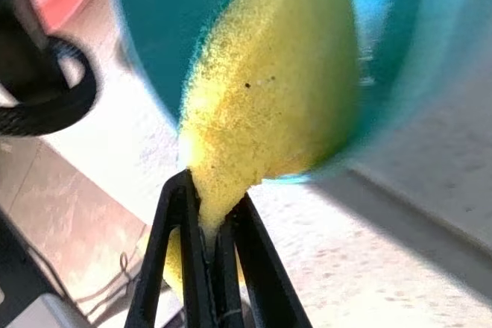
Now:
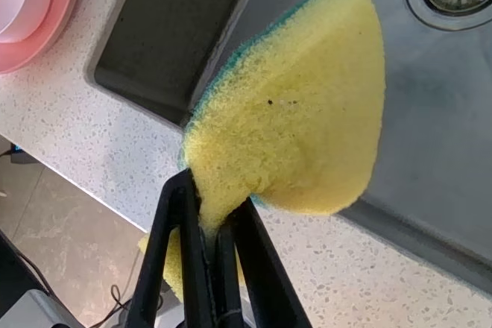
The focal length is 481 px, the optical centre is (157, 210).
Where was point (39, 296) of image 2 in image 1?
[52, 301]
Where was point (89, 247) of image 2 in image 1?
[96, 209]
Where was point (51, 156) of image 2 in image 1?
[73, 148]
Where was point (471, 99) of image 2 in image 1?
out of view
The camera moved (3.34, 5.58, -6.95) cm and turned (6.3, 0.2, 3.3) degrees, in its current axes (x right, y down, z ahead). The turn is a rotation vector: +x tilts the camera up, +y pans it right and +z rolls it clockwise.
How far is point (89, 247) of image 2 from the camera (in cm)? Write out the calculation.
Match in image 1: (96, 209)
Lens distortion: small
Without the rotation = (96, 209) rotated by (-6.3, -0.2, -3.3) degrees = (95, 266)
Shift in y = 266 - 247 = 19 px
Pixels from centre = 266 - 210 = 56 px
Depth = (focal length * move down - pixels from centre * move ahead) / shift = (481 * 5.58 - 56 * (-6.95)) / 19 = (2683.98 - (-389.2)) / 19 = 3073.18 / 19 = 161.7 cm
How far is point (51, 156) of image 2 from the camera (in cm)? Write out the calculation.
Match in image 1: (73, 148)
Lens distortion: small
Without the rotation = (73, 148) rotated by (-6.3, -0.2, -3.3) degrees = (70, 206)
Shift in y = 206 - 156 = 50 px
Pixels from centre = 206 - 210 = -4 px
Depth = (focal length * move down - pixels from centre * move ahead) / shift = (481 * 5.58 - (-4) * (-6.95)) / 50 = (2683.98 - 27.8) / 50 = 2656.18 / 50 = 53.1 cm
